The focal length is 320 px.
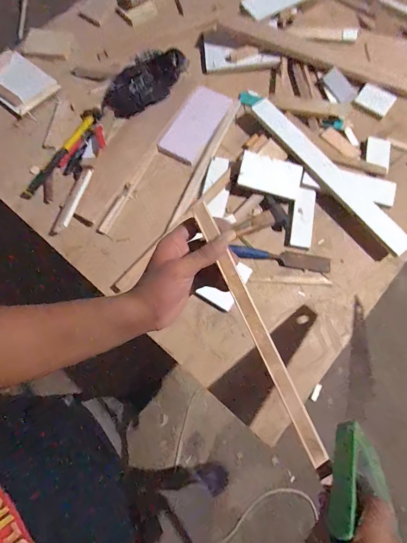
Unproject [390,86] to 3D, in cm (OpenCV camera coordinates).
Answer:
(48.2, -47.8, 81.7)

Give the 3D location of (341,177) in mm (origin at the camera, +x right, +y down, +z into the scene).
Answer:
(331, -224, 755)

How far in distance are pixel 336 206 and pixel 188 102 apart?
44.8cm

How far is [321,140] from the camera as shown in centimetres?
78.7

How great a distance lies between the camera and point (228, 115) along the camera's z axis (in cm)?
81.3

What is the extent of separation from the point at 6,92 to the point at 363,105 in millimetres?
908

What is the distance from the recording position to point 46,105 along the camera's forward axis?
32.05 inches

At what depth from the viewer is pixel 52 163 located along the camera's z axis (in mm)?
762

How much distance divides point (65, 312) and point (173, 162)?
53.1 centimetres

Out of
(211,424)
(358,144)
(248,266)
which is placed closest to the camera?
(211,424)

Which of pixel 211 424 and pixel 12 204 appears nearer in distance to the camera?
pixel 211 424

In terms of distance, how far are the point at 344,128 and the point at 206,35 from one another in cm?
45.5

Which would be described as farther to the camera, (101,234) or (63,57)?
(63,57)

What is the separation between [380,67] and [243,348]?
0.80 m

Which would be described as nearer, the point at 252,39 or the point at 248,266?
the point at 248,266

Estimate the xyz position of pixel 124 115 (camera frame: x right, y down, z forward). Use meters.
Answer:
(-0.199, -0.395, 0.800)

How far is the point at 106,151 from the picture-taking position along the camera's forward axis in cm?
76.0

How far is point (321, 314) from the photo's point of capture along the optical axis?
26.74 inches

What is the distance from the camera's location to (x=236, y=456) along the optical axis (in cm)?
59.2

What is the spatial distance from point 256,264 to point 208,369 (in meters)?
0.25

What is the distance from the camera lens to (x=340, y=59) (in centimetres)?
80.7

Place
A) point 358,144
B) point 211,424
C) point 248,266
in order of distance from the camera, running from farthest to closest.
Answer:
point 358,144
point 248,266
point 211,424

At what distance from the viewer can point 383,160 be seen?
76.3 centimetres
